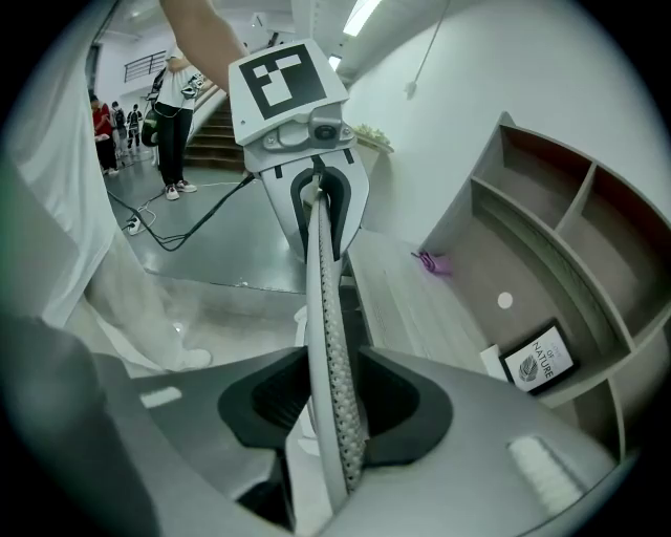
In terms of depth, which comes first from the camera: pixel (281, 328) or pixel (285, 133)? Pixel (285, 133) is closest.
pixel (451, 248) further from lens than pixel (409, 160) no
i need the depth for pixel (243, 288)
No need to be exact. Somewhere near 77 cm.
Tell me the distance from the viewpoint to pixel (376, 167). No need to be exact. 126 cm.
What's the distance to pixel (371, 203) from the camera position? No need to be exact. Pixel (371, 203) sits about 131 cm away.
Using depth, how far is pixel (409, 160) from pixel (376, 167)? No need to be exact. Roughly 46 cm in a straight line.
